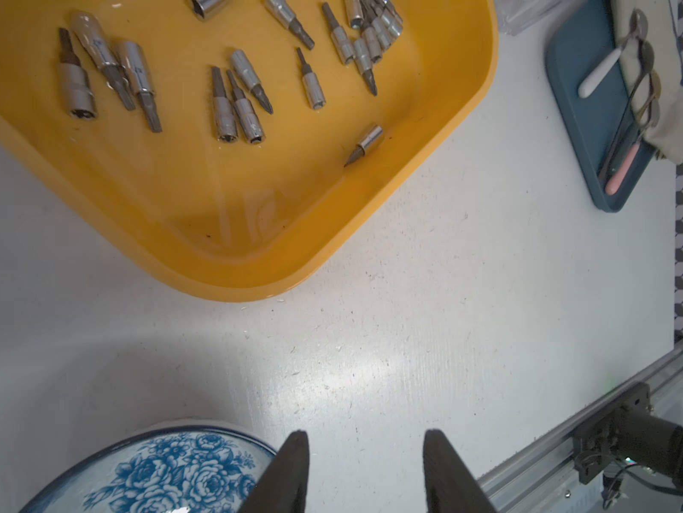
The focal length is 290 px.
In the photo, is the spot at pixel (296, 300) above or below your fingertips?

above

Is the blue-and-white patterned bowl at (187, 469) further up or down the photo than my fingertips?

down

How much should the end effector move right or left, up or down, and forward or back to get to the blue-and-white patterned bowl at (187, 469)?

left: 3.4 inches, then down: 3.0 inches, then forward: 1.2 inches

